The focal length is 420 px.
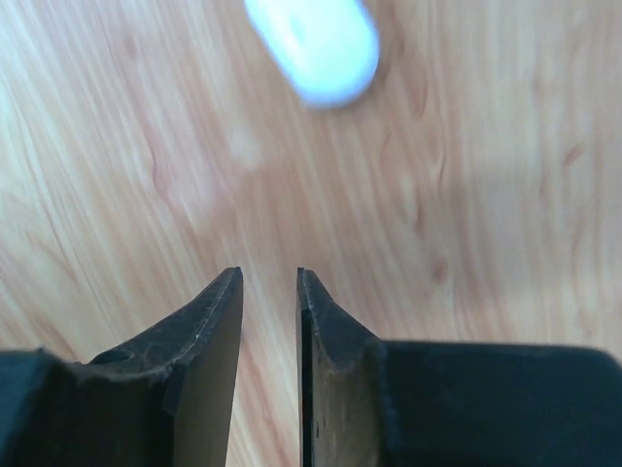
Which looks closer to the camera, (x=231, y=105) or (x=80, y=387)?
(x=80, y=387)

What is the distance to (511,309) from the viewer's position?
0.759 feet

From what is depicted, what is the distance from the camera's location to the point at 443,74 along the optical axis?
19.3 cm

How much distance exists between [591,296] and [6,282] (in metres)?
0.310

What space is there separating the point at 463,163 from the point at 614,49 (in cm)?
8.1

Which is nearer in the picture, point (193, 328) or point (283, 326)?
point (193, 328)

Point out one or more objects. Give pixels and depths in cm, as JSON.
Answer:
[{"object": "white charging case", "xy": [314, 44], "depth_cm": 16.1}]

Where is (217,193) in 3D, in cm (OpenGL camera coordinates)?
(-4.6, 2.0, -20.1)

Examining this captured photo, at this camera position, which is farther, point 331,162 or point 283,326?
point 283,326

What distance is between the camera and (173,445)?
66 millimetres

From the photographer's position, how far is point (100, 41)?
0.177m

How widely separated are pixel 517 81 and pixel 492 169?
0.041 metres

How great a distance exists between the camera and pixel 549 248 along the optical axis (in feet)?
0.730

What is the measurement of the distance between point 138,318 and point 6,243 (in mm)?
76

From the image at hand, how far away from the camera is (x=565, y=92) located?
0.200 meters

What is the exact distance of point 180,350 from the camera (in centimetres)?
7.8

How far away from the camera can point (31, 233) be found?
0.653 ft

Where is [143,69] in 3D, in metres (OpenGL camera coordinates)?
(-0.076, 0.074, -0.182)
